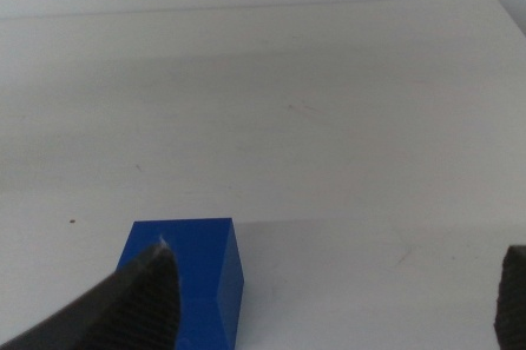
- the blue cube located at (x=199, y=238) depth along approach from the jaw tips: 134 mm
- hand lateral shift for the blue cube located at (x=199, y=238): left 63 mm
